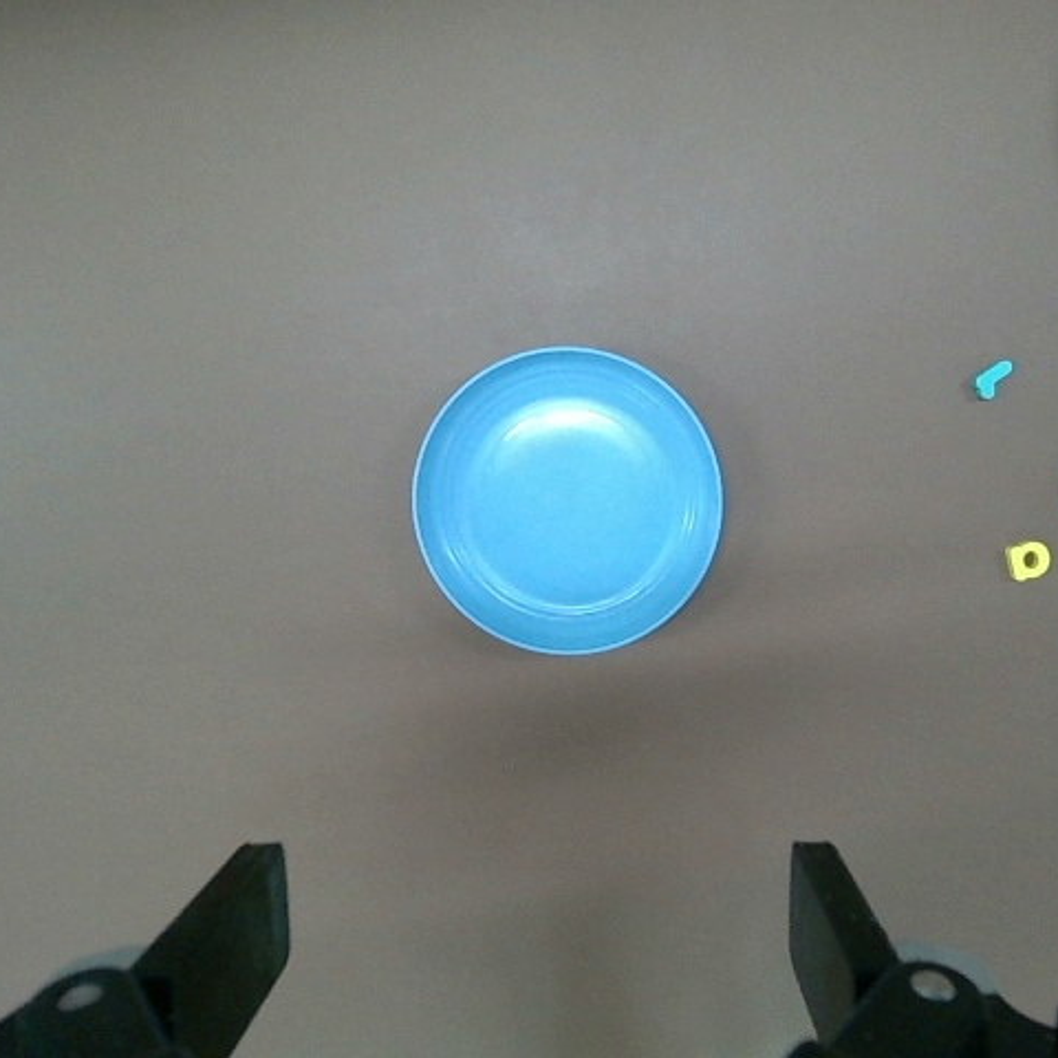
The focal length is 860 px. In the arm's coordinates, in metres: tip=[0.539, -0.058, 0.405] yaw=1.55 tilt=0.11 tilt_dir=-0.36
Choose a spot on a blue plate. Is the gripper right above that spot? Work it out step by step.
Blue plate: pixel (569, 501)
Spot straight below the gripper: (601, 518)
Error right in the picture: about -0.020 m
Error up in the picture: about 0.012 m
Picture right, in the arm's axes = (cos(yaw), sin(yaw)) = (cos(1.55), sin(1.55)) = (0.021, 1.000)
Picture up, in the arm's axes = (-sin(yaw), cos(yaw)) = (-1.000, 0.021)
Move = error right * picture right + error up * picture up = -0.020 * (0.021, 1.000) + 0.012 * (-1.000, 0.021) = (-0.012, -0.020) m
Goal = tip + move = (0.539, -0.058) + (-0.012, -0.020) = (0.527, -0.078) m
Length of the move = sqrt((-0.012)^2 + (-0.020)^2) = 0.023 m
Lined up (within 0.02 m)? 0.023 >= 0.02, so no
